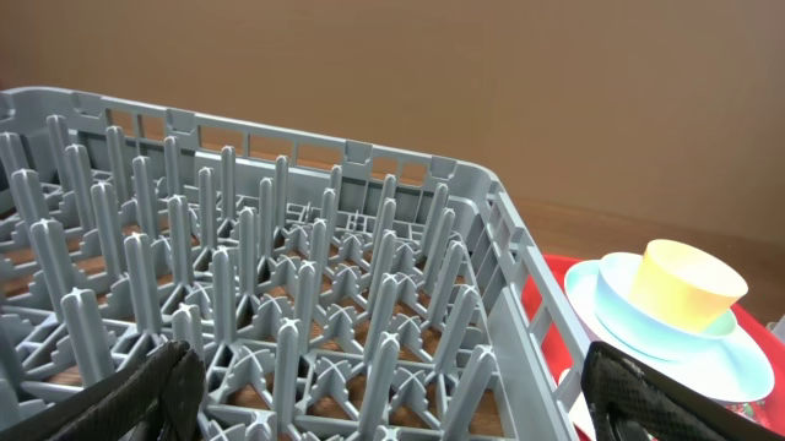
[INFO] L/R offset from the gripper to the bowl at (688, 287): right 24.1 cm
[INFO] the bowl at (688, 287) ahead of fingertips along the gripper's pointing direction: 19.5 cm
